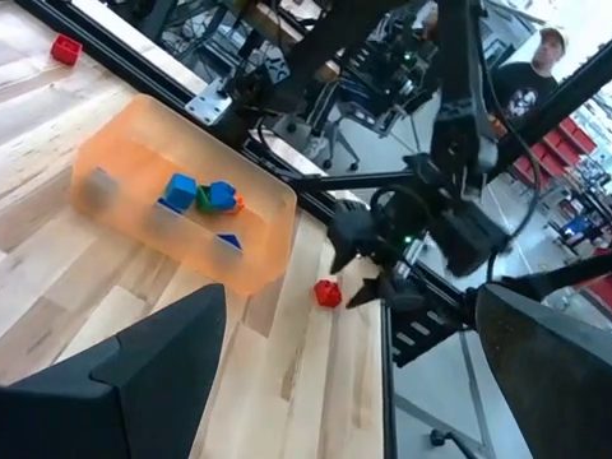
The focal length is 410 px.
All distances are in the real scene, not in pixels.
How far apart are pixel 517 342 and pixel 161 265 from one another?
0.44 meters

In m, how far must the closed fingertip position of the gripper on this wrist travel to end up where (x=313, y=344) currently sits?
0.45

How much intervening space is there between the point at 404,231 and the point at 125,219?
0.32 m

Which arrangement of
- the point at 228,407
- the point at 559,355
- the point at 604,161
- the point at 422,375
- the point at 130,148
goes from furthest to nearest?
the point at 604,161, the point at 422,375, the point at 130,148, the point at 228,407, the point at 559,355

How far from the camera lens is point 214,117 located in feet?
2.37

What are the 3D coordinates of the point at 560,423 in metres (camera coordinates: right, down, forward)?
(0.047, 0.036, 0.074)

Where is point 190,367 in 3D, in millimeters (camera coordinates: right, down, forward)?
(-23, 28, 83)

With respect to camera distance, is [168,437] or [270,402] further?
[270,402]

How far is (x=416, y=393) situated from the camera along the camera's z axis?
214.9 cm

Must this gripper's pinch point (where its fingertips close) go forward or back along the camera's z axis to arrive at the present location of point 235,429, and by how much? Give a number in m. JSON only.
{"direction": "forward", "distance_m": 0.289}

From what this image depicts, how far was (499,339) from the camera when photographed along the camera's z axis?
9.3 centimetres

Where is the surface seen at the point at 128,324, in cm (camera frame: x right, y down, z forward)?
(-17.2, 9.2, 40.2)

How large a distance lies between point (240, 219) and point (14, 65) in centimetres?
34.8

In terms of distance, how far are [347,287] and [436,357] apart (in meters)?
2.09

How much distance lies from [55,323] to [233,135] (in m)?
0.42

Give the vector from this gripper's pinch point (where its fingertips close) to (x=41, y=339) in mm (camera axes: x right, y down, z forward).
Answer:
(-233, 72, 236)

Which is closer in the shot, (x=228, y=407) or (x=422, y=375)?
(x=228, y=407)

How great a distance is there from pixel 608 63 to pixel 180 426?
2.326ft

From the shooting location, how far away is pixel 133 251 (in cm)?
46.1

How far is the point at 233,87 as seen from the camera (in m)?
0.68

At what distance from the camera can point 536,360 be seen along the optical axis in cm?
8.0

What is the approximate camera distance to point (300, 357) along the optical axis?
509 millimetres

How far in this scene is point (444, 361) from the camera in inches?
99.80

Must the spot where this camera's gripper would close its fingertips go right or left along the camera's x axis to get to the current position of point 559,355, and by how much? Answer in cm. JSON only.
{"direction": "right", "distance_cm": 3.3}

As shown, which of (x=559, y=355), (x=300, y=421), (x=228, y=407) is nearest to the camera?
(x=559, y=355)

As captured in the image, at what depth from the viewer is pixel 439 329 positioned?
2.834 ft

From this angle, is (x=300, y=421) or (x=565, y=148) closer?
(x=300, y=421)
